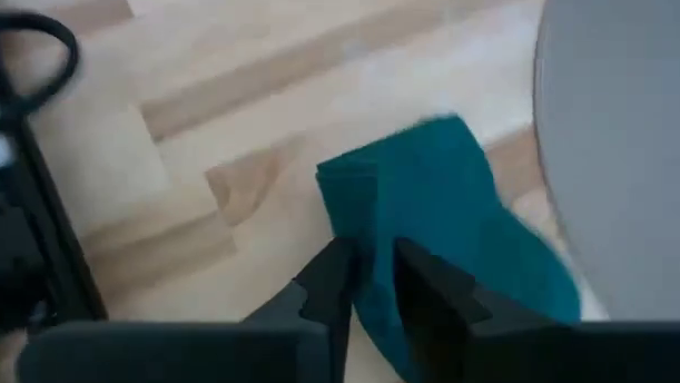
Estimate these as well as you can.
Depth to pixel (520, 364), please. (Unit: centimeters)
The depth is 4.5 cm.
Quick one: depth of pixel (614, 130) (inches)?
Estimated at 8.3 in.
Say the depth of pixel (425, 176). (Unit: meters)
0.188 m.
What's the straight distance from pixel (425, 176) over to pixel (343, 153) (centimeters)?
approx 4.6 cm
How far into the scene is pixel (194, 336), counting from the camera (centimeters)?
Approximately 3.4 cm.
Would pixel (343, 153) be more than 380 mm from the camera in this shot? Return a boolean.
False
